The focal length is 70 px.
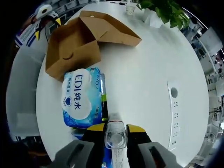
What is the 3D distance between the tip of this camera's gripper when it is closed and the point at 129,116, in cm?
7.5

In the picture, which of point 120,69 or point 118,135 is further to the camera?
point 120,69

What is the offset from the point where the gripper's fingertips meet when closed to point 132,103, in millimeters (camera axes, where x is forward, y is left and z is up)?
(75, -34, 17)

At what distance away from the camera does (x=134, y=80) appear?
0.711 ft

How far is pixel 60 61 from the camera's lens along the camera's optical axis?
0.12m

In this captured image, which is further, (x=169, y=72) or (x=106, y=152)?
(x=169, y=72)

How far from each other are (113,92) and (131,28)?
1.119 ft

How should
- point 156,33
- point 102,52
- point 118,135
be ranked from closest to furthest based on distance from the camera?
1. point 118,135
2. point 102,52
3. point 156,33

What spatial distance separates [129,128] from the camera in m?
0.09

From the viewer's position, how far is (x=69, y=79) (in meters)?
0.14

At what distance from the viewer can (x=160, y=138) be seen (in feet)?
0.60

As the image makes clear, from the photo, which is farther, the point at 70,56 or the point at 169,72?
the point at 169,72

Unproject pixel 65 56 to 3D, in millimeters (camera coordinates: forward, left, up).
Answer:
(130, 116, 79)

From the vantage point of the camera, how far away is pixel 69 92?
0.13 m

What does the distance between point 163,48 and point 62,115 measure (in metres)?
0.50

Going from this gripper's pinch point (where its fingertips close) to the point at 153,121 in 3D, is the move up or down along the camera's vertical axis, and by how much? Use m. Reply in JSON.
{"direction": "down", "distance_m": 0.043}

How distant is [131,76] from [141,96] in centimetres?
6.6

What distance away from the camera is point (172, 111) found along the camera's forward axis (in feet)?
0.66

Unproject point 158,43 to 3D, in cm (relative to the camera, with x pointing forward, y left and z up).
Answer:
(26.4, -21.1, 22.7)

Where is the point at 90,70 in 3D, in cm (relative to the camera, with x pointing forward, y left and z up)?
(15.9, 5.8, 4.5)

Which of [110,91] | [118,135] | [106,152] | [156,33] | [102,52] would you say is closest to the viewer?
[118,135]

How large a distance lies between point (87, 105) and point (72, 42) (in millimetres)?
300

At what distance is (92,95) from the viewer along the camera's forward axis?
0.480ft

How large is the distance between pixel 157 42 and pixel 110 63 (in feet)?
0.88

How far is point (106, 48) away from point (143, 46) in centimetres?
15.0

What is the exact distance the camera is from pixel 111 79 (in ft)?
0.70

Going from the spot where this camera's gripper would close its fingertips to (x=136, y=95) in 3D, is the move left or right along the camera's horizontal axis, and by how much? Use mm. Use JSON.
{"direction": "right", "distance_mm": 48}
